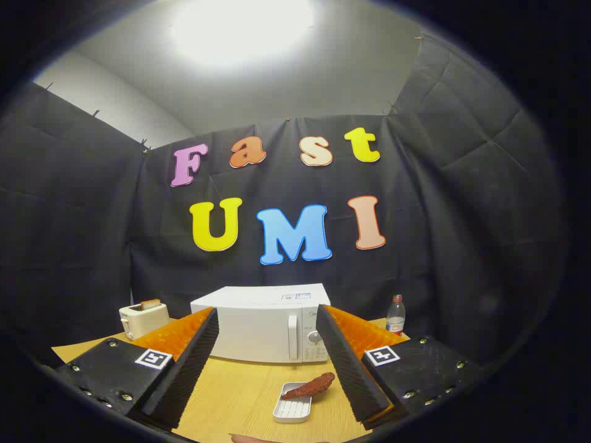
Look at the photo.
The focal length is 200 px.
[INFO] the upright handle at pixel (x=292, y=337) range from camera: 43.0 cm
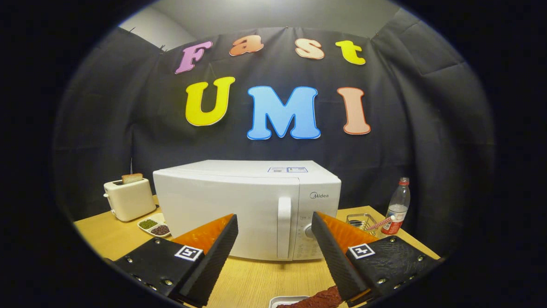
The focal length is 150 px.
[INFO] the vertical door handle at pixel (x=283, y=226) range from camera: 21.8 cm
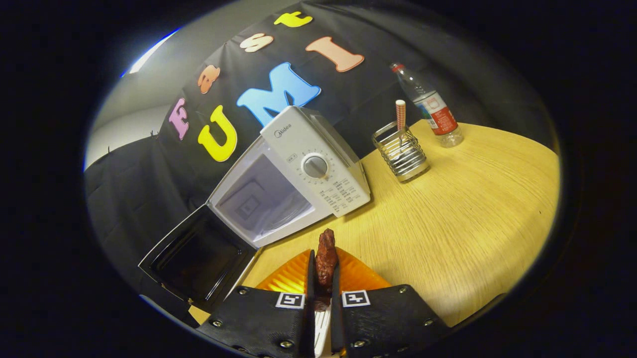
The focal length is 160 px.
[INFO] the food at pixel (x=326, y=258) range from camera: 11.0 cm
